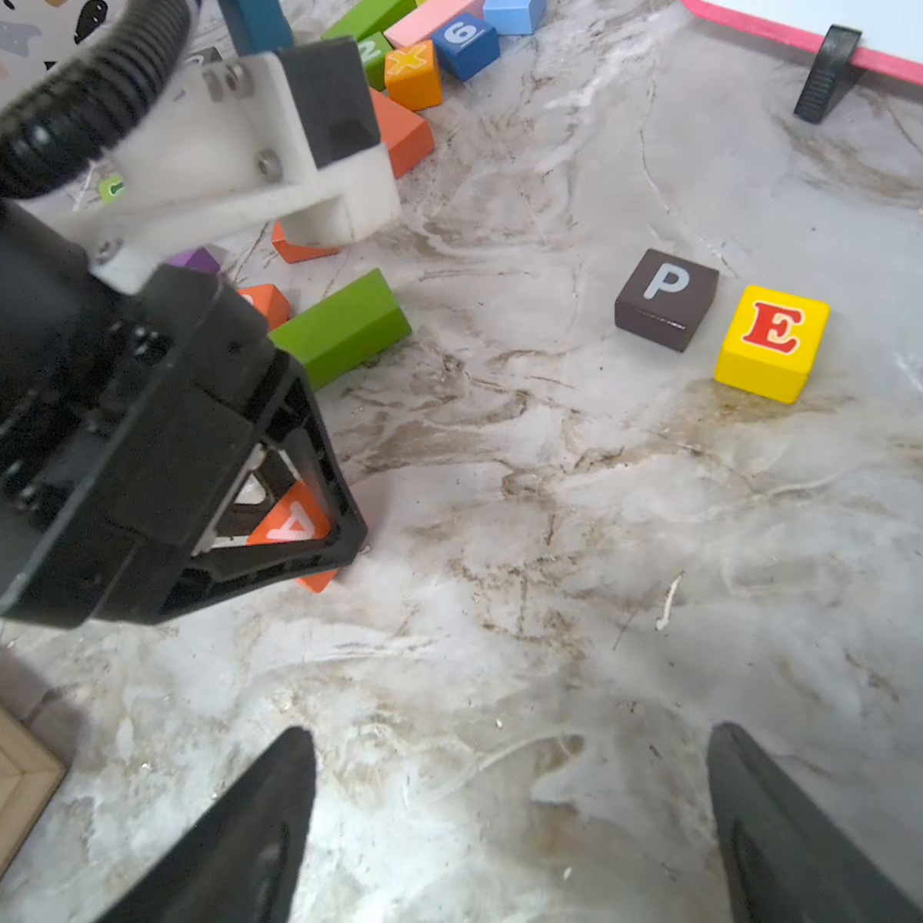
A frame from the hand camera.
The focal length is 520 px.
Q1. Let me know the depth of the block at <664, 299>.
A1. 19.7 cm

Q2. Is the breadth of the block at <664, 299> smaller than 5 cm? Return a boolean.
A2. true

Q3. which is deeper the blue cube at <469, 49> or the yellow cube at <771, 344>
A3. the blue cube

